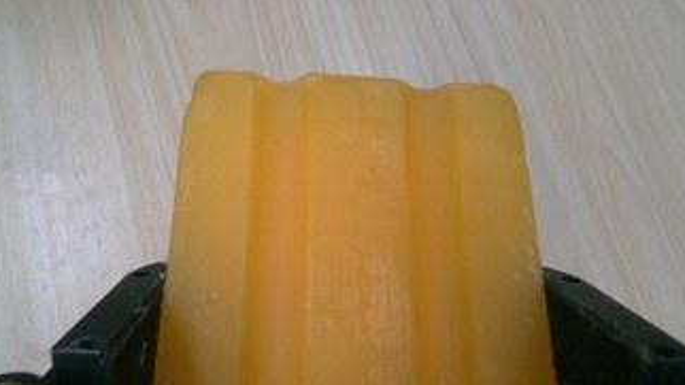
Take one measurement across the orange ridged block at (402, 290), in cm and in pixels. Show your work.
Real size: about 6.6 cm
Edges: (166, 290), (541, 290)
Apparent size = 541 - 166 = 375 px
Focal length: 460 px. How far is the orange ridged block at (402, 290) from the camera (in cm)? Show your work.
Depth = focal length * real size / apparent size = 460 * 6.6 / 375 = 8.1 cm
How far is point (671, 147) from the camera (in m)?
0.240
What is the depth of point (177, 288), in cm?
8.0
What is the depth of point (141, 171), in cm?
22.0
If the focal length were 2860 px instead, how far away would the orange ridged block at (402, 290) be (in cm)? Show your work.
Depth = focal length * real size / apparent size = 2860 * 6.6 / 375 = 50.3 cm
